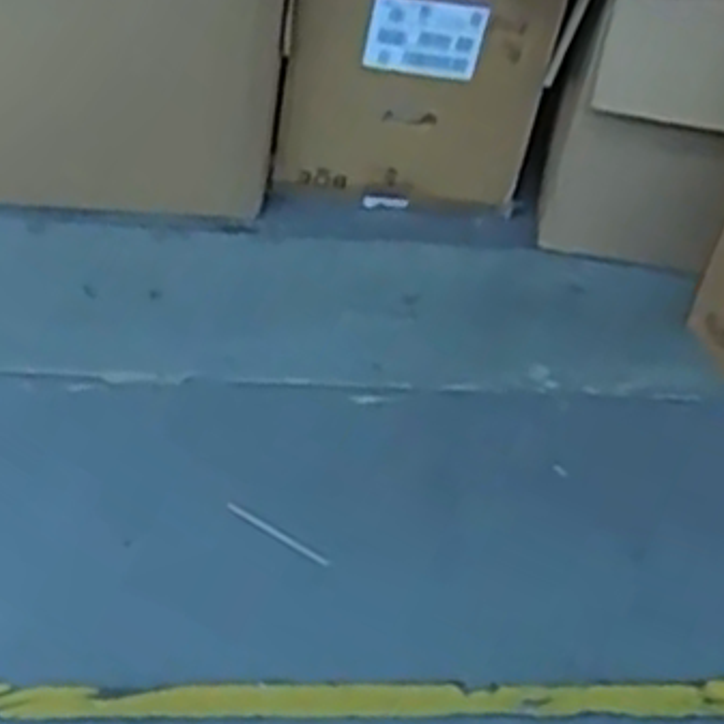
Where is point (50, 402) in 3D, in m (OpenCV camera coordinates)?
(-0.346, 0.045, 1.427)

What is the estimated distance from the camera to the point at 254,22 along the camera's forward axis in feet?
5.169

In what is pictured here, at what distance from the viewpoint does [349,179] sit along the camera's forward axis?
1767mm

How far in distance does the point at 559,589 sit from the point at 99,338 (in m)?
0.624

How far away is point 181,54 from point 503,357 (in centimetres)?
54.0

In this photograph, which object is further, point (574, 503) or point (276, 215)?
point (276, 215)

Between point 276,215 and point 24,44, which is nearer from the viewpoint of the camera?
point 24,44

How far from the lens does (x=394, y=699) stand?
4.046 feet

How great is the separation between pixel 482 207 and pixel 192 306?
16.45 inches

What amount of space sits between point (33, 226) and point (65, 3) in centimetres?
30.6

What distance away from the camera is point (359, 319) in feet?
5.482

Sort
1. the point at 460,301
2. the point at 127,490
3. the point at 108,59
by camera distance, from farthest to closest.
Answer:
the point at 460,301 > the point at 108,59 > the point at 127,490

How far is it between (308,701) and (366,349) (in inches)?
21.23

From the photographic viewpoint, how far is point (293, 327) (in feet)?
5.346

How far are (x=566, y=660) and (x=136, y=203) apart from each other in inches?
30.46

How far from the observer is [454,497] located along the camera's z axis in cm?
149.3

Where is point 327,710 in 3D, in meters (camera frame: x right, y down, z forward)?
(-0.032, 0.324, 1.202)

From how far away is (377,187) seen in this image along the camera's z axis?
177.8 cm

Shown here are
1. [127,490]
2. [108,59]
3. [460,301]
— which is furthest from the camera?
[460,301]

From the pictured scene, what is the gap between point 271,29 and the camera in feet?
5.288

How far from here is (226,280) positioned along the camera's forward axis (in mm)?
1670

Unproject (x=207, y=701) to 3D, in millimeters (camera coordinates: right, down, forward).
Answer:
(-143, 314, 1189)

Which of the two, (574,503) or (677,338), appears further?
(677,338)
